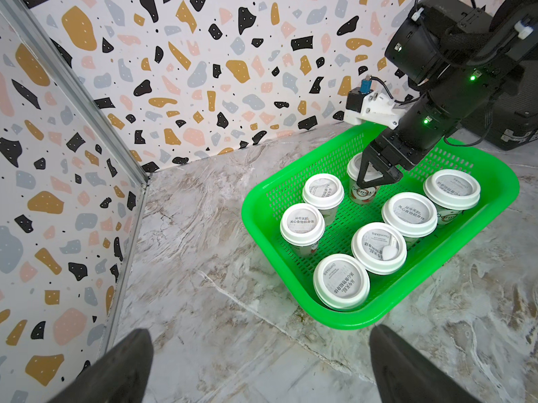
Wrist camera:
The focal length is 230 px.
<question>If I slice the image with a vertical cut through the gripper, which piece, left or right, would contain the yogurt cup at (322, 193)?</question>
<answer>Right.</answer>
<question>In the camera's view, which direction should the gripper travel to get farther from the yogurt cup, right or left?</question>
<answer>Left.</answer>
